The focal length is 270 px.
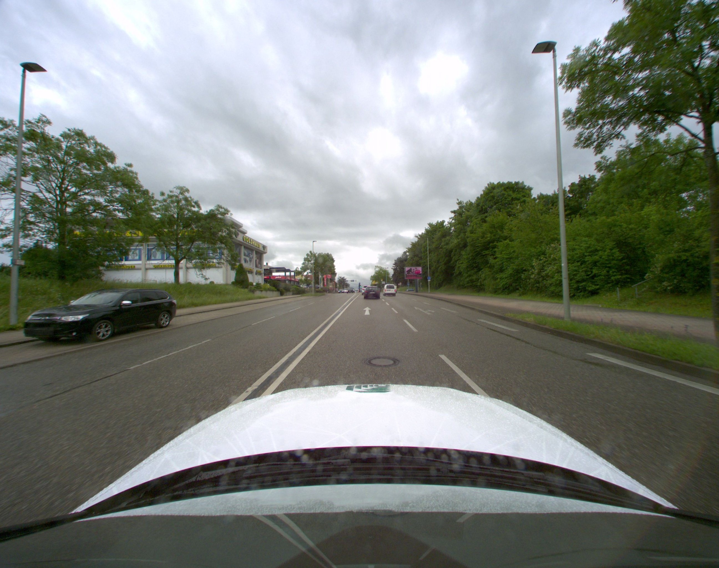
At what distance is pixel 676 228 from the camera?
13214 millimetres

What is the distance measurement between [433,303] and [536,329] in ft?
41.6

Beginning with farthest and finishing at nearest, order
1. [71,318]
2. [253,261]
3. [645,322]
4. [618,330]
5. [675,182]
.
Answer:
[253,261] → [645,322] → [71,318] → [618,330] → [675,182]

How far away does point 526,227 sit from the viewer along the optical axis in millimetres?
23911

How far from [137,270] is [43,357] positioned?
44.5 meters

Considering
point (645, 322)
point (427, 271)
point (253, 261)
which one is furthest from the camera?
point (427, 271)

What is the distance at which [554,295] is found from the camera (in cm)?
2088

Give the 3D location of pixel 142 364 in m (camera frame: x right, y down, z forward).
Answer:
(-4.82, 1.76, 5.83)

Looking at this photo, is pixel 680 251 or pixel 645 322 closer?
pixel 645 322

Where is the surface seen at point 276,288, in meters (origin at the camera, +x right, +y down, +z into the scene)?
(-16.30, 1.01, 49.86)

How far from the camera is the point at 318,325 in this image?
33.7ft

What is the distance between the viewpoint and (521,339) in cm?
741

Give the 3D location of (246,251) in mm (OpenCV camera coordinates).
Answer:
(-21715, -5647, 49471)

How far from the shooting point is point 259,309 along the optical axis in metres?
20.7

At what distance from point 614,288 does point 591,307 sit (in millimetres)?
5261

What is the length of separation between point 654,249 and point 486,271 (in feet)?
53.7

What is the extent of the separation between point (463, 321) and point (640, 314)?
255 inches

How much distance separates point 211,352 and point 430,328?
22.0 ft

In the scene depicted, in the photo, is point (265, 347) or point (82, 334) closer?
point (265, 347)

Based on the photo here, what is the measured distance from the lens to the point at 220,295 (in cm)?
3064

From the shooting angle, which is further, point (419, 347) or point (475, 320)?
point (475, 320)

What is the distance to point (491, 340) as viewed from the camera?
742 centimetres

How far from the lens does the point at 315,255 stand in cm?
5213
